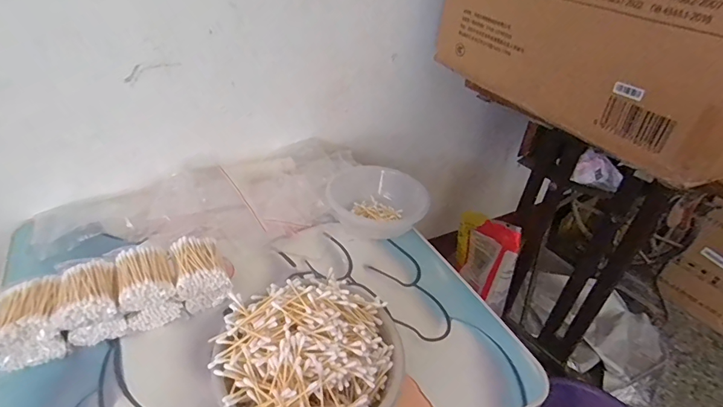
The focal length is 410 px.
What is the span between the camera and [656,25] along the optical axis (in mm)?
436

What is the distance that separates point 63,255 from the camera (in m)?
0.598

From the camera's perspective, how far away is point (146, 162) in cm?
69.8

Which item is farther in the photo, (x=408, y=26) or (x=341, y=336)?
(x=408, y=26)

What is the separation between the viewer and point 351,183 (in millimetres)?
775

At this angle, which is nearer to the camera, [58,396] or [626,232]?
[58,396]

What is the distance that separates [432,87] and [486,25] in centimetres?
37.2

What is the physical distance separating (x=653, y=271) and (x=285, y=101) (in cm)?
122.0

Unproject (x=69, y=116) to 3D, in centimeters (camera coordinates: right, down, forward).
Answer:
(-43.6, -12.9, 61.6)

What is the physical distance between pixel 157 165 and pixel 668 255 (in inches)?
53.82

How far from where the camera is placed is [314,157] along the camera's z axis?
81.8cm

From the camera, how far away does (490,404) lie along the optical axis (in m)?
0.485

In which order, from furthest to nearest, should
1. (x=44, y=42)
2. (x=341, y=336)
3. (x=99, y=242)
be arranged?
(x=99, y=242) > (x=44, y=42) > (x=341, y=336)

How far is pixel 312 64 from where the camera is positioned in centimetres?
76.9

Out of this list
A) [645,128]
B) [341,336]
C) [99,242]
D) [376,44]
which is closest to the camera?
[341,336]

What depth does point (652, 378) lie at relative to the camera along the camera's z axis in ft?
3.698

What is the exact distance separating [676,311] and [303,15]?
1475mm

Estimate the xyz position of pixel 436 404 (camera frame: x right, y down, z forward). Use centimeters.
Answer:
(8.7, 23.1, 47.5)

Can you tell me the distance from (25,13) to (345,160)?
51.5cm

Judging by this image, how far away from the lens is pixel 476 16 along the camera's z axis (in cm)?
65.1

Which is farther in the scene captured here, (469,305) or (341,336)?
(469,305)

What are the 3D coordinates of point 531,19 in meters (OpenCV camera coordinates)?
(0.232, -0.251, 0.563)

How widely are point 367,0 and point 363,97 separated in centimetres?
18.1
